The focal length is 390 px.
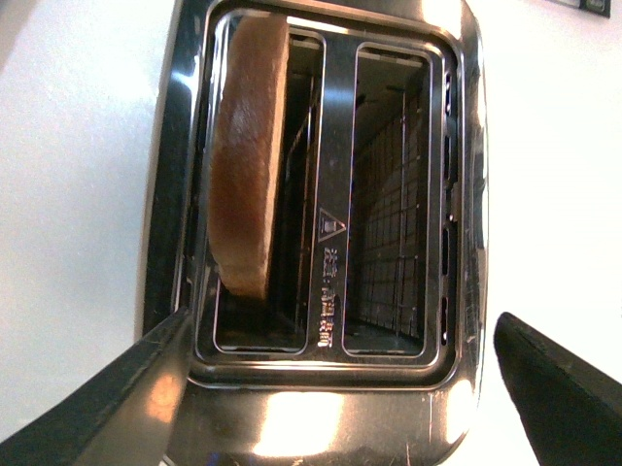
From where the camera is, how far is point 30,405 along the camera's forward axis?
0.298 metres

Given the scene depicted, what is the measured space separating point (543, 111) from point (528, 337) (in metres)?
0.444

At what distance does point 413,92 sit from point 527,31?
0.348 m

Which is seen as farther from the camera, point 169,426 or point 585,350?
point 585,350

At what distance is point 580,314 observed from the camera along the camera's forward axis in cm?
41.3

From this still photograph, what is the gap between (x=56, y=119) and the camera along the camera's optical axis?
33.0 centimetres

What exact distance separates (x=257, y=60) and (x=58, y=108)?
0.283m

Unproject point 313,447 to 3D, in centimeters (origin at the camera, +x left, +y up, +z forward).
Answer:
(-0.1, -8.4, 15.4)

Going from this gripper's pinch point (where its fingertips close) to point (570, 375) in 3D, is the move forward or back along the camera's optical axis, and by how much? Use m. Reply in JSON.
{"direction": "back", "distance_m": 0.025}

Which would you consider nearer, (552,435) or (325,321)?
(552,435)

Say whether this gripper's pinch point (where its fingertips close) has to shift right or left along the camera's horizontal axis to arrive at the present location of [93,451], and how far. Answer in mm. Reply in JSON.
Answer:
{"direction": "left", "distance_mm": 42}

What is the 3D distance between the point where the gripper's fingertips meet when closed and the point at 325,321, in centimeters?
6.4

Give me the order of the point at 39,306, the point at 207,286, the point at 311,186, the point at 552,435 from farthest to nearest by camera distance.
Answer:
1. the point at 39,306
2. the point at 311,186
3. the point at 207,286
4. the point at 552,435

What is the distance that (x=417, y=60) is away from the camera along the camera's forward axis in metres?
0.196

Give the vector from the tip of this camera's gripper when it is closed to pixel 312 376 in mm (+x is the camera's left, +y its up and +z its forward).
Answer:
(7, -35, 58)

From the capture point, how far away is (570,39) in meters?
0.459

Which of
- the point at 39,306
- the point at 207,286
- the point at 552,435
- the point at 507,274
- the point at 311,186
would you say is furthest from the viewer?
the point at 507,274

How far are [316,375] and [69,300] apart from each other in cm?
25.3

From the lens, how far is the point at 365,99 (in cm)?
23.8

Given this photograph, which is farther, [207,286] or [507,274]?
[507,274]

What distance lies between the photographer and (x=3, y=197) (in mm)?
314

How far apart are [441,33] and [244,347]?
176 millimetres

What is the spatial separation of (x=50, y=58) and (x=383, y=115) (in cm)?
29.9

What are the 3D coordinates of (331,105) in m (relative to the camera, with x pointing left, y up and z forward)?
(-0.010, 0.061, 0.180)

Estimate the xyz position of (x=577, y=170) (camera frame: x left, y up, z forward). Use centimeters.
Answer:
(-30.4, 7.6, 43.7)

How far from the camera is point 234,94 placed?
132 millimetres

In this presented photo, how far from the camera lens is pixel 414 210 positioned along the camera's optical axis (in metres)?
0.201
